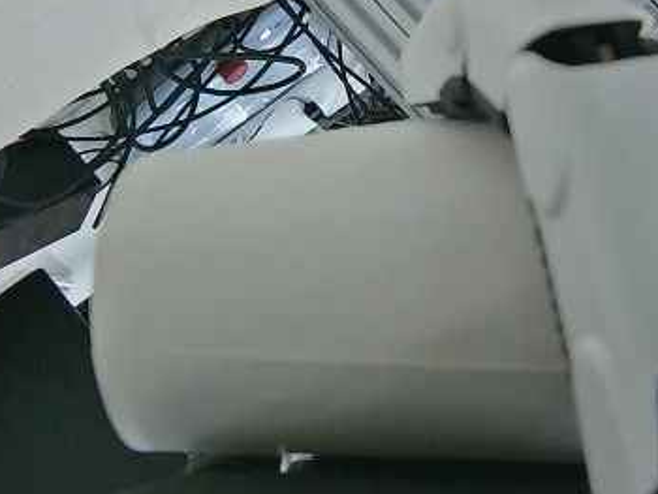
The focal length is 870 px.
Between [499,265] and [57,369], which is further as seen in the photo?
[57,369]

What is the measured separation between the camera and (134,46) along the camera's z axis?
604 millimetres

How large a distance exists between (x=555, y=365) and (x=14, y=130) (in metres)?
0.530

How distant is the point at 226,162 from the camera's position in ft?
0.478

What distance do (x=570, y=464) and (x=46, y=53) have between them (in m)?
0.497

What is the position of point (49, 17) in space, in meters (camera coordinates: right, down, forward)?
(-0.164, -0.135, 0.513)

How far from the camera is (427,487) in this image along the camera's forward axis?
0.378ft

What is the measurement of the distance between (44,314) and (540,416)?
68.7cm

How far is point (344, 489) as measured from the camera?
115mm

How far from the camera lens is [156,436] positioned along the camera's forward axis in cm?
15.4

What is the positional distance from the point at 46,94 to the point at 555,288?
544 mm

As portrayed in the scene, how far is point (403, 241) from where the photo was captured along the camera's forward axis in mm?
136

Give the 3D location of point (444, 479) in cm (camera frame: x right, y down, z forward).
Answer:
(1.5, 3.1, 11.7)

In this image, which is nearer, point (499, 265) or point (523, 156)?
point (523, 156)

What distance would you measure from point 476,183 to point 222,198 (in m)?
0.046

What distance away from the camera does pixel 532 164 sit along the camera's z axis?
88mm

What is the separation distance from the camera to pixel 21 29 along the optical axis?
503 millimetres

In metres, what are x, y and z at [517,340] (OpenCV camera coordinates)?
(0.028, 0.014, 0.129)

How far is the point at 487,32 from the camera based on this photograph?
0.099 m

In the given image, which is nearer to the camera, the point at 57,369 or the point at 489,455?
the point at 489,455

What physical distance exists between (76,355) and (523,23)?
0.700 m

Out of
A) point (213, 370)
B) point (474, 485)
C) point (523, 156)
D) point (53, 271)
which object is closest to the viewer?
point (523, 156)

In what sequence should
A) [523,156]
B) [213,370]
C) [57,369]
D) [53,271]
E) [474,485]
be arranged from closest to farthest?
1. [523,156]
2. [474,485]
3. [213,370]
4. [57,369]
5. [53,271]
